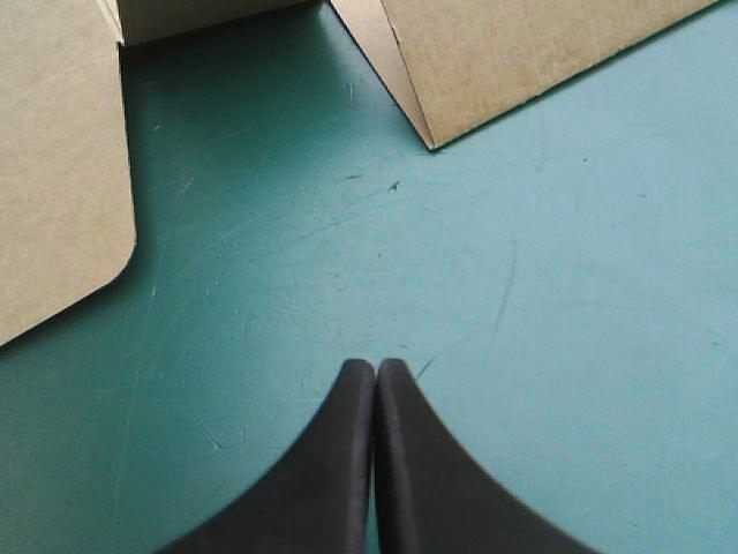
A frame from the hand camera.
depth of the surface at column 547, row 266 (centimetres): 22.7
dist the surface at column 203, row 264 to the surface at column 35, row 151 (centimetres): 9.3
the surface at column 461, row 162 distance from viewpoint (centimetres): 24.5
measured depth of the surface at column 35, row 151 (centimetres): 24.9
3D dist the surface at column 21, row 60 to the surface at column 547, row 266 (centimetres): 25.4
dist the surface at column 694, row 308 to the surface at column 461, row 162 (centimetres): 10.6
